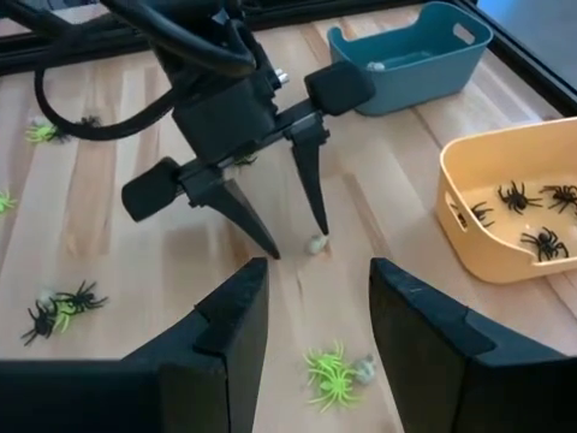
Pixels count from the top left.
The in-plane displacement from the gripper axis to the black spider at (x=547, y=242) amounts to 7.2 in to the right and 2.7 in down.
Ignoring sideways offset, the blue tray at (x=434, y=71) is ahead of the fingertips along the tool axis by 12.0 in.
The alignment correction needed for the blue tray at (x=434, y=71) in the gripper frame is 5.1 in to the right and 2.0 in up.
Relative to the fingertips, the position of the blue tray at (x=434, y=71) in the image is higher.
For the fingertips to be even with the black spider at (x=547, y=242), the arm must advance 6.6 in.
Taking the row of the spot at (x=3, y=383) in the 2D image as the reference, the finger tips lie above it.
